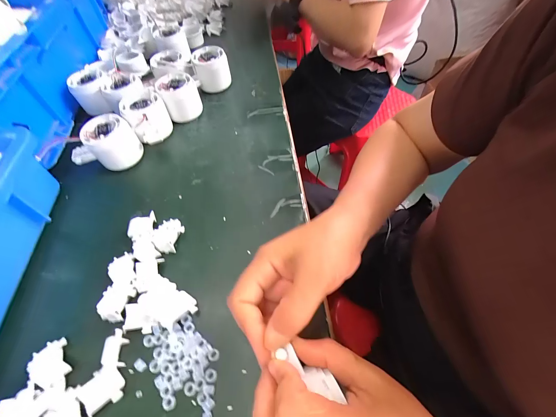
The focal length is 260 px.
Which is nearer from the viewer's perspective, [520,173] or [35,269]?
[520,173]

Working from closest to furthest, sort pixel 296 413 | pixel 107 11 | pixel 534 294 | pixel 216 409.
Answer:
1. pixel 296 413
2. pixel 534 294
3. pixel 216 409
4. pixel 107 11

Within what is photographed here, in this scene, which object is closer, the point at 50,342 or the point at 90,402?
the point at 90,402

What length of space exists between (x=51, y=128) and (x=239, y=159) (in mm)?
286

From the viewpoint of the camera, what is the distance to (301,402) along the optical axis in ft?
0.448

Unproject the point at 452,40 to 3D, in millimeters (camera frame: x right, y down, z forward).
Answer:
(891, -856, 1319)

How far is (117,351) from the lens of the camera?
0.229 meters

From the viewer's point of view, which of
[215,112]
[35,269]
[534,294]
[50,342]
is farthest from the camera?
[215,112]

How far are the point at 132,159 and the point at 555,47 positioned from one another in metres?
0.419

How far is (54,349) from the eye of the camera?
0.230m

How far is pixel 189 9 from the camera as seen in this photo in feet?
1.914

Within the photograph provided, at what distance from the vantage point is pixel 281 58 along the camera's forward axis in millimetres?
1893

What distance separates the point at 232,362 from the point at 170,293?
0.088 m

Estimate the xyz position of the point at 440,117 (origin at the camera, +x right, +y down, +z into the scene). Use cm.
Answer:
(16.4, -9.2, 26.2)

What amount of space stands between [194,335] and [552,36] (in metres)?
0.342

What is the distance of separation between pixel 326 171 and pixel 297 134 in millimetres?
630

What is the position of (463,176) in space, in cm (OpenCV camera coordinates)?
(18.1, -3.1, 25.3)

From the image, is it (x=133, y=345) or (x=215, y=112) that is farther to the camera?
(x=215, y=112)

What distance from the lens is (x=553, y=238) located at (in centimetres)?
16.7

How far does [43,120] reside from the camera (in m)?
0.372

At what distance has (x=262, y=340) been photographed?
18.3cm

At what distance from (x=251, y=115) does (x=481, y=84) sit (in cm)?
28.8

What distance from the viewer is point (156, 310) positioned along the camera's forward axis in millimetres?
243
